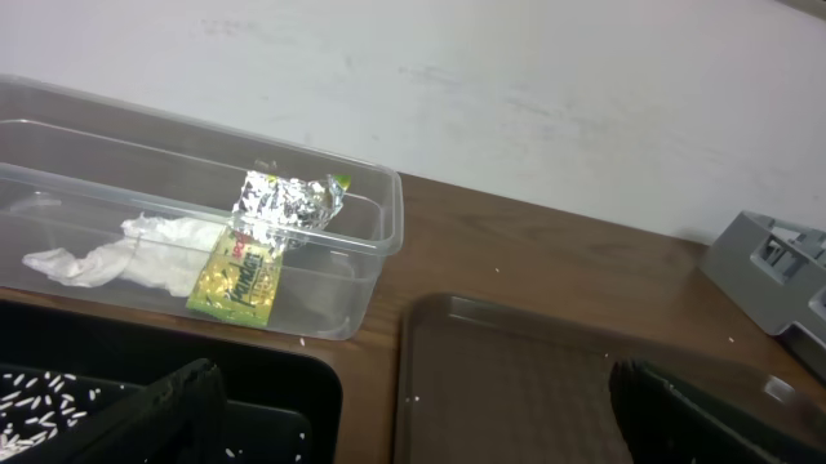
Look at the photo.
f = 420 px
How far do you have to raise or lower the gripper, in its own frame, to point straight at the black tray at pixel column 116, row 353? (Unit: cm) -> Down by 9.5 cm
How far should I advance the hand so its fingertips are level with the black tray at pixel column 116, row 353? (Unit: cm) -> 11.2 cm
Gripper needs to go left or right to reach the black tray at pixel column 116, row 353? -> Left
